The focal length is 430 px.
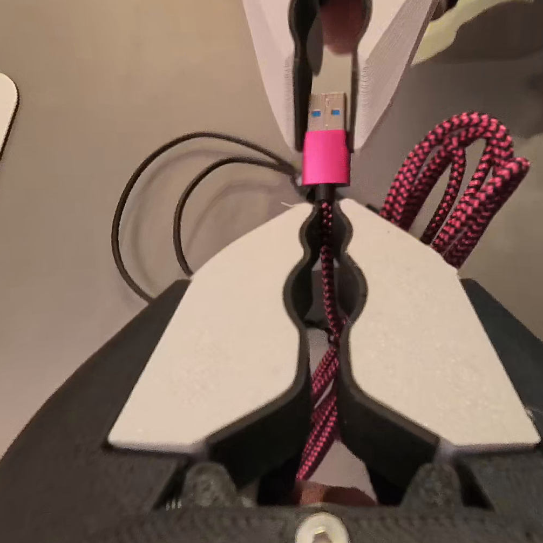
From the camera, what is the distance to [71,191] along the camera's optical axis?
0.314 metres

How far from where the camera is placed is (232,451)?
0.226 feet

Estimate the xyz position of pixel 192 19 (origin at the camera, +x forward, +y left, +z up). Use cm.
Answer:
(33.4, 5.8, 19.8)

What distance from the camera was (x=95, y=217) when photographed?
0.305 metres

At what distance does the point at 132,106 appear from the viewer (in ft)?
1.060

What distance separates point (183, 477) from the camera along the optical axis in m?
0.064

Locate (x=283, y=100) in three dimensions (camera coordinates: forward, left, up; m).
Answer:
(0.127, -0.005, 0.052)

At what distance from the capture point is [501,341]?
76 millimetres

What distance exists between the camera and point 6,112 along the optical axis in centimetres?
33.8

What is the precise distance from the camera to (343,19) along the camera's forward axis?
0.180 meters

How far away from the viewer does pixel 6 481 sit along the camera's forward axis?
0.066 m
